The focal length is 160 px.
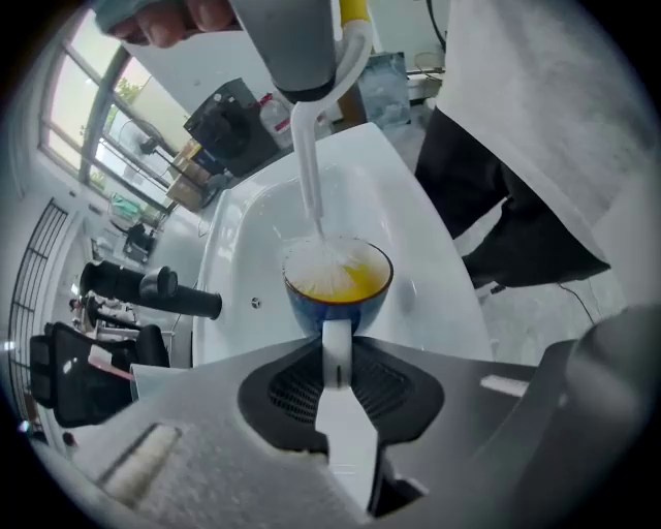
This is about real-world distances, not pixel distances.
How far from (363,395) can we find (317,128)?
1.757 metres

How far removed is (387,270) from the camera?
4.10 inches

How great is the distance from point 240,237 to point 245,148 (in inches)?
65.61

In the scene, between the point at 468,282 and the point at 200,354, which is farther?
the point at 200,354

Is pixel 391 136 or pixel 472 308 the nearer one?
pixel 472 308

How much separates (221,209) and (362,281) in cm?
39.2

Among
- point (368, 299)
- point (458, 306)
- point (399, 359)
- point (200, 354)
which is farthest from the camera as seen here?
point (200, 354)

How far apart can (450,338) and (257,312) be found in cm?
24.3

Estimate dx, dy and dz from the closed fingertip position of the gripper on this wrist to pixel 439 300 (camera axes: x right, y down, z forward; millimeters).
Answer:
(92, -16, 18)

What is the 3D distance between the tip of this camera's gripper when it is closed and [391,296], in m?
0.069

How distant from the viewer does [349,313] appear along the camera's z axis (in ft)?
0.317

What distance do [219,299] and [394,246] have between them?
272mm

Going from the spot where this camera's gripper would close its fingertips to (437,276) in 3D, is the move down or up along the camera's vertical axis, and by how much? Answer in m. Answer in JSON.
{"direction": "up", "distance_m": 0.038}

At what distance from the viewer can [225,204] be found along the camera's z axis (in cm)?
33.3

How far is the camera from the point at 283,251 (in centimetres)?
25.3

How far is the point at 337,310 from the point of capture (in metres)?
0.096

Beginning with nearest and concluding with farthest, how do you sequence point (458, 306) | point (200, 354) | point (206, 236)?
1. point (458, 306)
2. point (200, 354)
3. point (206, 236)

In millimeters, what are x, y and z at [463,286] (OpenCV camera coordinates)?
(122, 25, 120)

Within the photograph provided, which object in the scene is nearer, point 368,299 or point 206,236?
point 368,299

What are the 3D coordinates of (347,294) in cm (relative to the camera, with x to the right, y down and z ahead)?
(0.9, 2.2, 9.7)

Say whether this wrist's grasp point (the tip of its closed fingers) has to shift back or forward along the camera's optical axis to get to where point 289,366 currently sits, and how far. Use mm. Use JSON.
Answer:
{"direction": "back", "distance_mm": 47}

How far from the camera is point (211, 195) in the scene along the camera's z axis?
5.457 feet

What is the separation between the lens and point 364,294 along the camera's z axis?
0.316 ft

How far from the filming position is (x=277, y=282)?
0.760ft

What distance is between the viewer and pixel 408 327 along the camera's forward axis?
133 millimetres

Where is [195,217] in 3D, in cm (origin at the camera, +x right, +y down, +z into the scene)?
(-192.0, -60.0, 173.2)

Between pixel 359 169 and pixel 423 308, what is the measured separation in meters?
0.214
